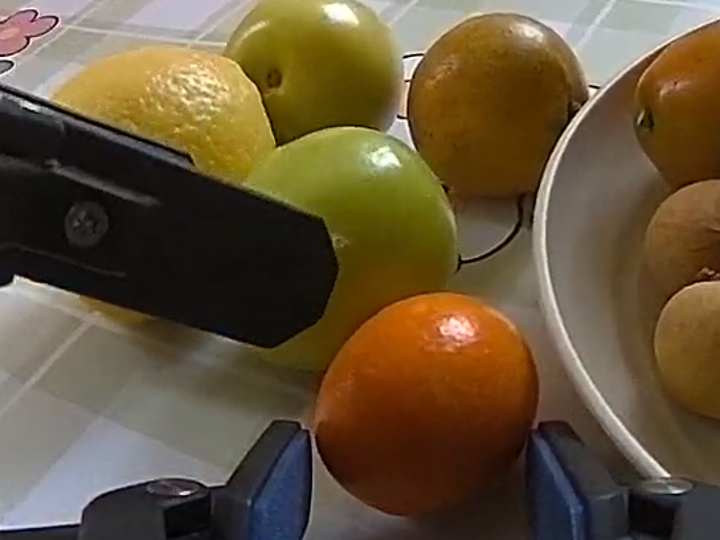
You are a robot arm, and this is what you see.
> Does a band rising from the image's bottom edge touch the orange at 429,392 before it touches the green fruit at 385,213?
Yes.
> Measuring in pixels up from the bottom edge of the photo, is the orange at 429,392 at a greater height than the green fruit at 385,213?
No.
